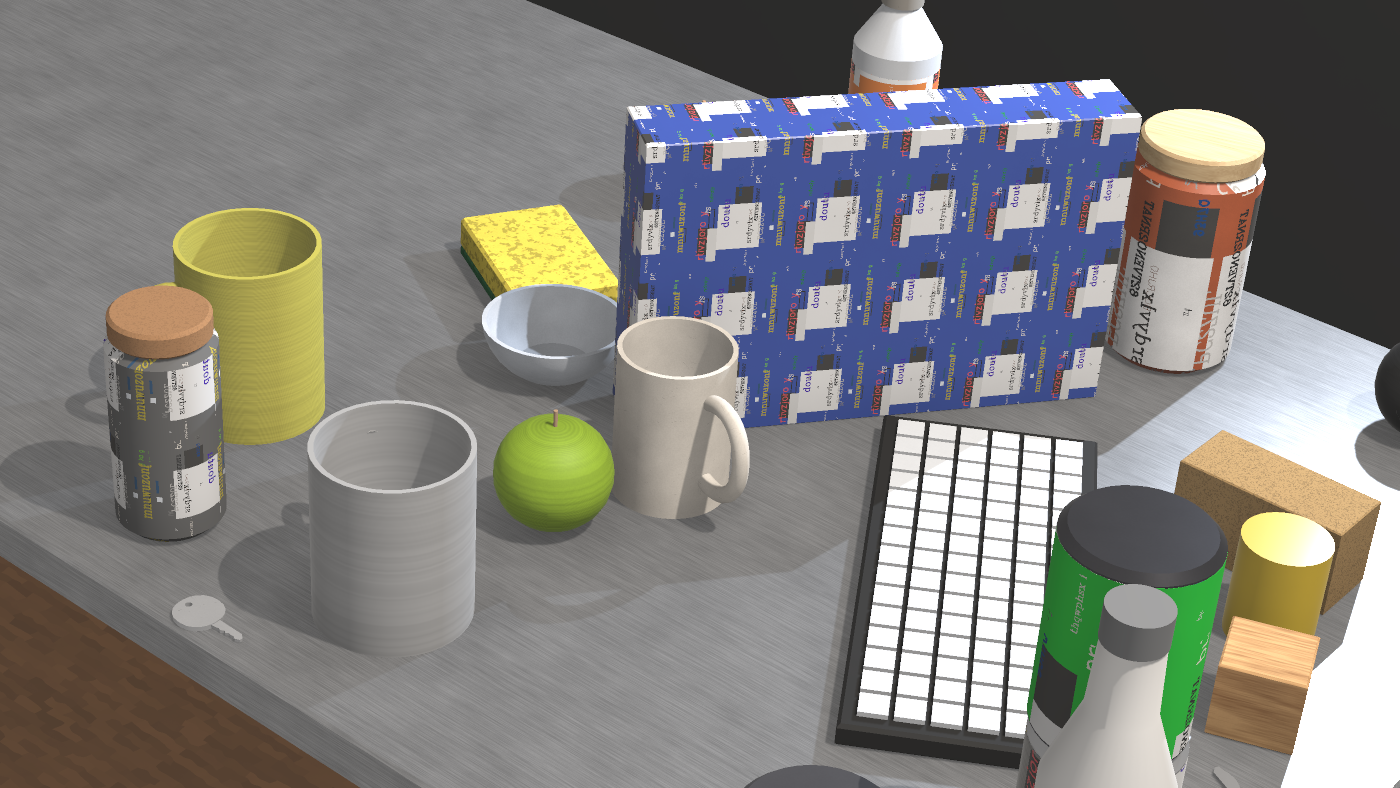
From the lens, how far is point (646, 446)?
145.5 cm

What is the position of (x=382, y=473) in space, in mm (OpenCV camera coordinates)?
(-172, 43, 1393)

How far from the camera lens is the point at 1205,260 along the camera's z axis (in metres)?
1.597

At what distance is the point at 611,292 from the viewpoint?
5.422ft

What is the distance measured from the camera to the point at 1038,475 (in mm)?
1508

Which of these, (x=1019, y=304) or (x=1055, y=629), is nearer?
(x=1055, y=629)

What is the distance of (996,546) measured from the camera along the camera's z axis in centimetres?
144.4

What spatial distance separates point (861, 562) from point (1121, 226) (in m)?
0.282

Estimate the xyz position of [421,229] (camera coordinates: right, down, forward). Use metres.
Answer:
(-0.190, -0.112, 1.750)

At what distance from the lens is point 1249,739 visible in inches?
52.52

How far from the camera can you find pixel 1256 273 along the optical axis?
1.922m

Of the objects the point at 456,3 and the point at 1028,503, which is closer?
the point at 1028,503

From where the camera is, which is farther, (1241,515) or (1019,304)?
(1019,304)

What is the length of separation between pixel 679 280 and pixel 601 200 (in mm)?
319

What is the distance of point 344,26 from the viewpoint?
2.020 m

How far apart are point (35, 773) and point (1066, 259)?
52.69 inches

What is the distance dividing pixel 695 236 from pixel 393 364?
0.235 m
